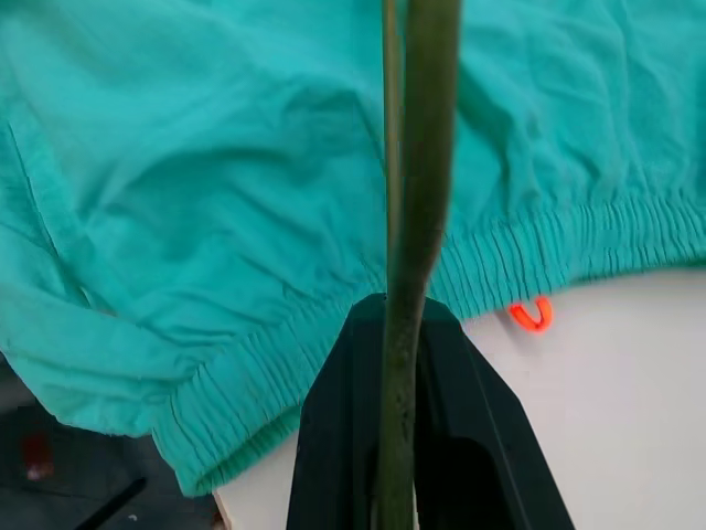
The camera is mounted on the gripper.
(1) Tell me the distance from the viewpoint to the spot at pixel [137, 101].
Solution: 12.6 centimeters
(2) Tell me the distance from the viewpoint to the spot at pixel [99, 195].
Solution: 12.6 centimeters
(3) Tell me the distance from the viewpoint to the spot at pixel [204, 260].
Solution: 12.4 centimeters
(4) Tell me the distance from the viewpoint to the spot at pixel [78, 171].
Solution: 12.6 centimeters
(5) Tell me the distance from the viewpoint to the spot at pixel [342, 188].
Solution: 12.9 centimeters
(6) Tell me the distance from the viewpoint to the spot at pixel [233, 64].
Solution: 12.4 centimeters
